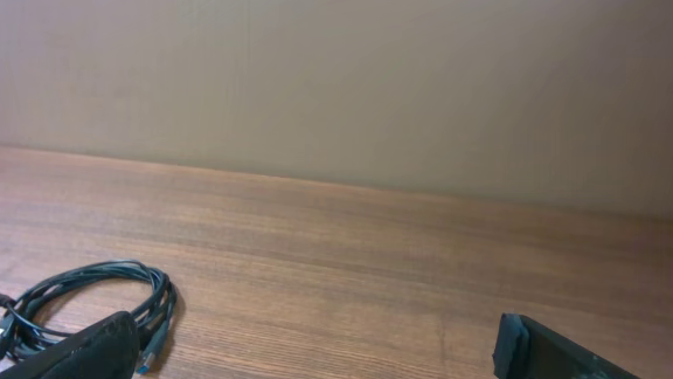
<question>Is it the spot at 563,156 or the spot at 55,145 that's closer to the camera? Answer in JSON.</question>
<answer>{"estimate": "spot at 563,156"}</answer>
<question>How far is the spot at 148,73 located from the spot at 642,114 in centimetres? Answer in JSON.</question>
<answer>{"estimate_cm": 75.2}</answer>
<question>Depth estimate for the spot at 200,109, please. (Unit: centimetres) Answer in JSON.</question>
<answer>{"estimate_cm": 62.7}</answer>
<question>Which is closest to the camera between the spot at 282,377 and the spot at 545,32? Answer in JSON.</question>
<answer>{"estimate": "spot at 282,377"}</answer>
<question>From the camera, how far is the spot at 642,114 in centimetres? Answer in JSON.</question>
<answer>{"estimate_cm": 55.2}</answer>
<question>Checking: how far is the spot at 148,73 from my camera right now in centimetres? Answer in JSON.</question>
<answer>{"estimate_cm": 61.1}</answer>
